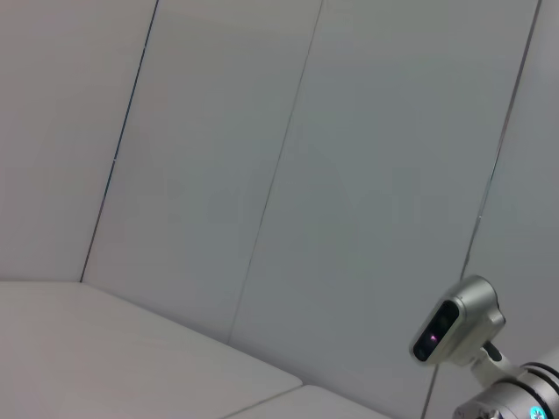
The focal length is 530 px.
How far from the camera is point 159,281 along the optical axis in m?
1.082

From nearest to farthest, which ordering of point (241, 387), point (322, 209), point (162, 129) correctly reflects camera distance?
point (241, 387)
point (322, 209)
point (162, 129)

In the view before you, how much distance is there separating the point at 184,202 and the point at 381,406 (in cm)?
52.8

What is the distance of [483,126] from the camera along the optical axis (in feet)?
2.780

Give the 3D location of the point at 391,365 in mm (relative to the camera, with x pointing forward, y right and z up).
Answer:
(870, 181, -252)

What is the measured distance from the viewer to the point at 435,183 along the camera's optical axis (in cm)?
86.9

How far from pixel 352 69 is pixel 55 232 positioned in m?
0.660

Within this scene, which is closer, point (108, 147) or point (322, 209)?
point (322, 209)

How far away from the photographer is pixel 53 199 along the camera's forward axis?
1059 millimetres

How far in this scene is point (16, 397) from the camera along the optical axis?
577 mm

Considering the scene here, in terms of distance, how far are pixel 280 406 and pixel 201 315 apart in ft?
1.022

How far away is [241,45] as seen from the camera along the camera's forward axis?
1.057 metres

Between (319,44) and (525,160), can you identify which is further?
(319,44)

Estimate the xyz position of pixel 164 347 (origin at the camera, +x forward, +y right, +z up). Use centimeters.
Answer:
(87.2, -18.7, -22.6)

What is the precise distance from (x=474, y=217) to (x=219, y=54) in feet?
1.913

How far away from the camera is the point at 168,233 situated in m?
1.084

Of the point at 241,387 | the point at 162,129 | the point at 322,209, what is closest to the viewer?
the point at 241,387

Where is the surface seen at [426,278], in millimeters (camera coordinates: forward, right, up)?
(859, 235, -110)

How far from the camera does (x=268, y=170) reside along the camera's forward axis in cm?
100.3

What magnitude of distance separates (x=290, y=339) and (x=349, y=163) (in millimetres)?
330

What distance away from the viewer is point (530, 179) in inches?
31.86

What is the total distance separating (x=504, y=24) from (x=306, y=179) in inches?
15.79

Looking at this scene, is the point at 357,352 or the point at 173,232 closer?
the point at 357,352
